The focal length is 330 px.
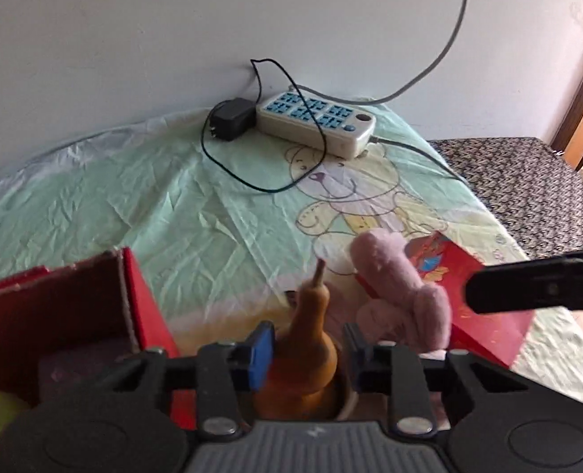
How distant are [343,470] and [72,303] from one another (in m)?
0.173

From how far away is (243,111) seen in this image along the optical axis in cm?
43.8

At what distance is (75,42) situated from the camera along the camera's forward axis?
32.8 centimetres

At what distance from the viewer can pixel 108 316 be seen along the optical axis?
6.79 inches

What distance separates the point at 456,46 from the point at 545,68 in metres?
0.412

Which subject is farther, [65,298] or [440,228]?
[440,228]

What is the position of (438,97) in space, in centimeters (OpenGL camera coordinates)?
(31.8, 31.3, -63.9)

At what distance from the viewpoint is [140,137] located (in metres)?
0.435

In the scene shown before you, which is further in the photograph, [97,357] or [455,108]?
[455,108]

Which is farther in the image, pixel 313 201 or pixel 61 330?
pixel 313 201

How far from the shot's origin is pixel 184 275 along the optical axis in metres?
0.296

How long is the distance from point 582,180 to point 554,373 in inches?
36.47

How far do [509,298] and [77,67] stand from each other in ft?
1.757

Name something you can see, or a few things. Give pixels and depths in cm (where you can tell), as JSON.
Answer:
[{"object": "orange gourd", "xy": [309, 344]}, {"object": "black adapter", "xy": [231, 119], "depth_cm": 42.4}, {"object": "red box", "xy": [42, 308], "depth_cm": 14.7}, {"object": "pink plush toy", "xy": [402, 299], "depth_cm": 21.9}, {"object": "white power strip", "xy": [300, 128], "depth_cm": 43.1}]

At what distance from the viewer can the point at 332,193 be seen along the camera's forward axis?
385mm

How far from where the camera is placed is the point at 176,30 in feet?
1.261

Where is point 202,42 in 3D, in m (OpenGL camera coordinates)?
(-0.135, 0.282, -0.413)

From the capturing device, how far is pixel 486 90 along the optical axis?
0.664 metres
